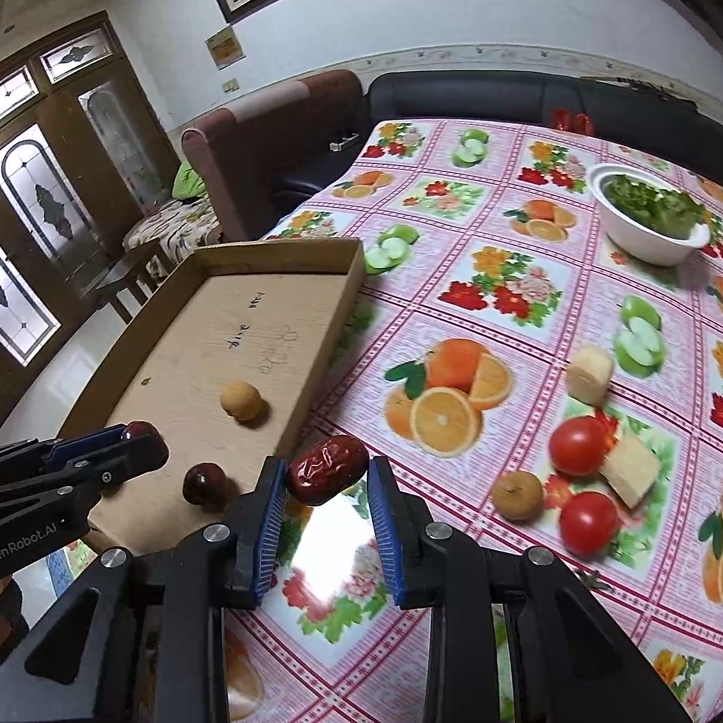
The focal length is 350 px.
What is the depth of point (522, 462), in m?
0.171
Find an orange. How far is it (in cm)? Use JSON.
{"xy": [445, 423], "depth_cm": 20.2}
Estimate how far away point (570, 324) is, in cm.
21.2
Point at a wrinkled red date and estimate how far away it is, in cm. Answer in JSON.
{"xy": [335, 463], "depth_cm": 11.8}
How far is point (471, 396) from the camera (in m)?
0.206
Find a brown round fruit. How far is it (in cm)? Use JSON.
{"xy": [517, 494], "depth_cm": 14.2}
